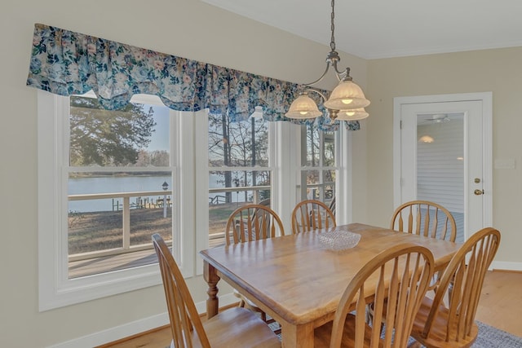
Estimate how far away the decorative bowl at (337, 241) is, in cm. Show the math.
Opposite edges: (318, 235), (358, 244)
Actual span: about 24.7 cm
Apparent span = sqrt((358 - 318)^2 + (244 - 235)^2) = 41 px
Focal length: about 290 px
Depth = focal length * actual span / apparent span = 290 * 24.7 / 41 = 174.7 cm
